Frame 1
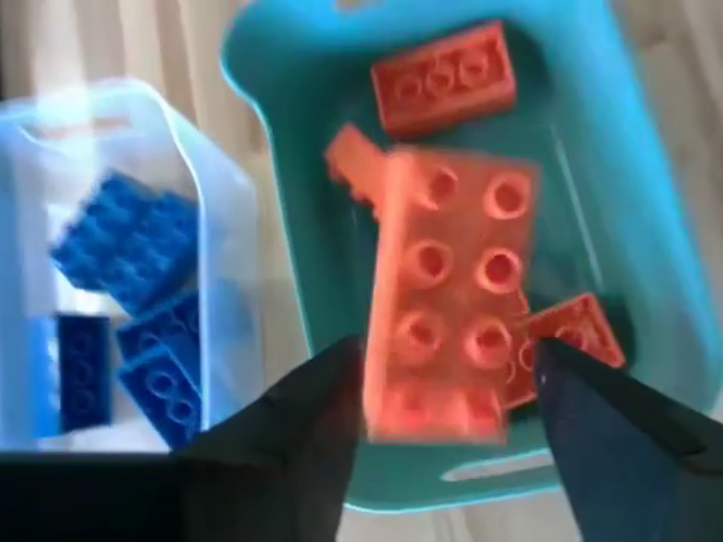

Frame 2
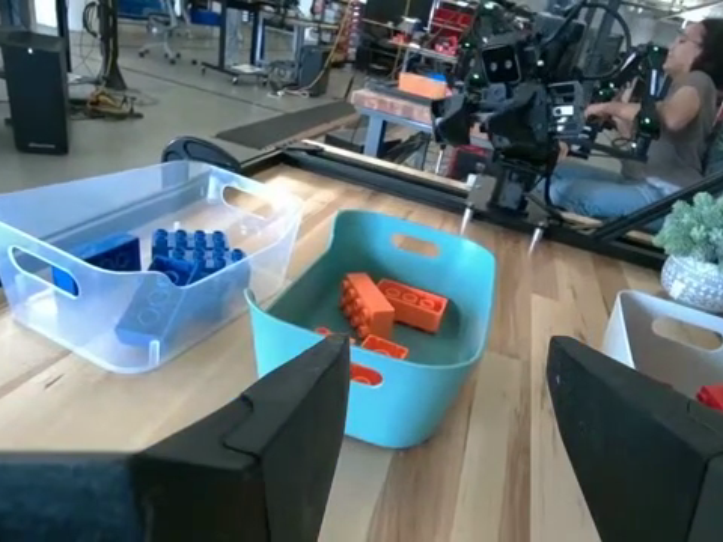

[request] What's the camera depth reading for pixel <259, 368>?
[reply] roughly 11.9 inches
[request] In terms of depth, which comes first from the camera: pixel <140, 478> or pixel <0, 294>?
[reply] pixel <140, 478>
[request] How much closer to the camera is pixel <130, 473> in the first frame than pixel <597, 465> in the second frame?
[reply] 1.8 inches
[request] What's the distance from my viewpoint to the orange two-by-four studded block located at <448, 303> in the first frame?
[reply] roughly 4.3 inches
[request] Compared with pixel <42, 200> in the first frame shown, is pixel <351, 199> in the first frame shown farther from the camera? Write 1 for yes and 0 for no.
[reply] 0
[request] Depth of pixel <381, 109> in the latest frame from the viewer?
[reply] roughly 60.1 inches
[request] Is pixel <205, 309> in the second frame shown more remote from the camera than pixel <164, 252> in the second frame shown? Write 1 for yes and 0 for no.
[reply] 0
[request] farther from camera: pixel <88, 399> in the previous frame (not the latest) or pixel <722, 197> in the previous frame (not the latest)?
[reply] pixel <88, 399> in the previous frame (not the latest)
